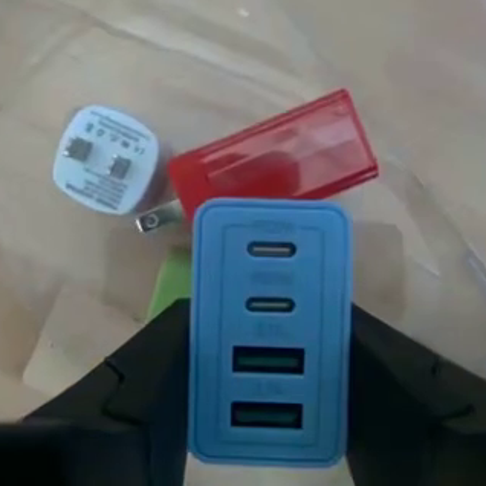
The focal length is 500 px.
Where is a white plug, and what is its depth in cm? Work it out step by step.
Location: (107, 153)
Edge pixels: (58, 144), (153, 175)
Apparent size = √((153 − 58)² + (175 − 144)²) = 100 px
Real size ≈ 3.0 cm
Depth = focal length × real size ÷ apparent size = 500 × 3.0 ÷ 100 = 15.0 cm
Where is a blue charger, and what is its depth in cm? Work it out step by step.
Location: (271, 252)
Edge pixels: (266, 465), (274, 201)
Apparent size = √((274 − 266)² + (465 − 201)²) = 264 px
Real size ≈ 4.6 cm
Depth = focal length × real size ÷ apparent size = 500 × 4.6 ÷ 264 = 8.7 cm
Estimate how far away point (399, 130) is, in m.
0.184
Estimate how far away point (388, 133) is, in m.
0.184
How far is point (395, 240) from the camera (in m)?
0.187
